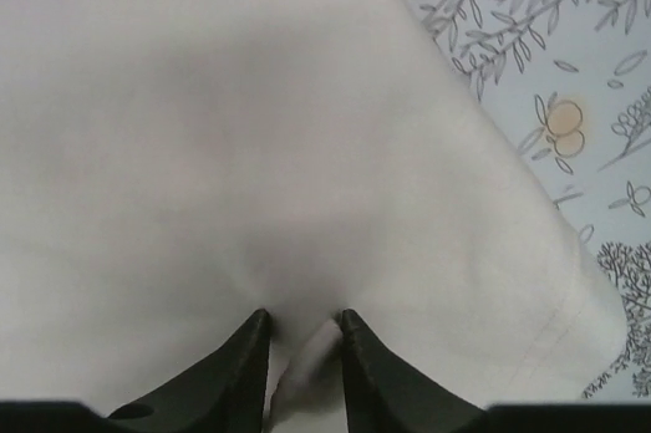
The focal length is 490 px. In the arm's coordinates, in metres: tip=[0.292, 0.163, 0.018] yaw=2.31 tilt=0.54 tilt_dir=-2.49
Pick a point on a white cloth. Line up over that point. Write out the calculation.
White cloth: pixel (166, 144)
Spot straight below the gripper: (304, 314)
Error right in the picture ≈ -0.037 m
Error up in the picture ≈ 0.053 m
Picture right, in the arm's axes = (cos(yaw), sin(yaw)) = (cos(2.31), sin(2.31)) = (-0.674, 0.739)
Picture up, in the arm's axes = (-sin(yaw), cos(yaw)) = (-0.739, -0.674)
Move = error right × picture right + error up × picture up = -0.037 × (-0.674, 0.739) + 0.053 × (-0.739, -0.674) = (-0.014, -0.063) m
New position = tip + move = (0.292, 0.163) + (-0.014, -0.063) = (0.278, 0.100) m
Length of the move = √((-0.014)² + (-0.063)²) = 0.065 m
Lined up before the move (within 0.02 m)? 0.065 ≥ 0.02, so no
